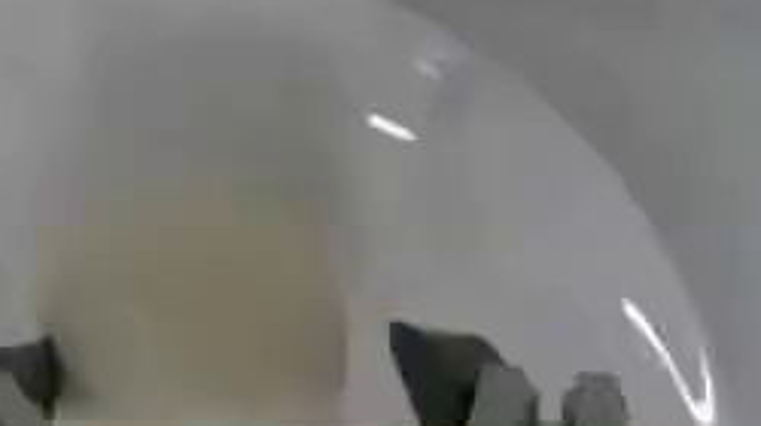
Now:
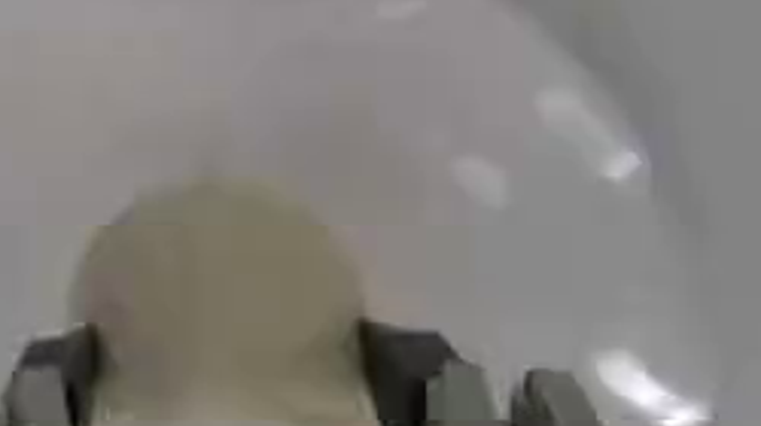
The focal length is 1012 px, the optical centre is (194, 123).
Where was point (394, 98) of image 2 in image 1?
[390, 243]
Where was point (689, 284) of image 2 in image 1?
out of view
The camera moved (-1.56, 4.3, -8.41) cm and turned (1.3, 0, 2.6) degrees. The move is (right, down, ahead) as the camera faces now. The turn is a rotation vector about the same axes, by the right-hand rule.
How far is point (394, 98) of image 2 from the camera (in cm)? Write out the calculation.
Match in image 1: (390, 243)
Lens distortion: small
With the camera's turn undone = (390, 243) rotated by (-1.3, 0, -2.6) degrees = (396, 257)
Shift in y = 257 - 98 = 159 px
Pixels from centre = 257 - 123 = 134 px
Depth = (focal length · move down - pixels from centre · move ahead) / shift = (1012 · 4.3 - 134 · (-8.41)) / 159 = (4351.6 - (-1126.94)) / 159 = 5478.54 / 159 = 34.5 cm
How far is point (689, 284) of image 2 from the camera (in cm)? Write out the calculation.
Match in image 1: out of view, so can't triangulate
Estimated depth ≈ 37.4 cm
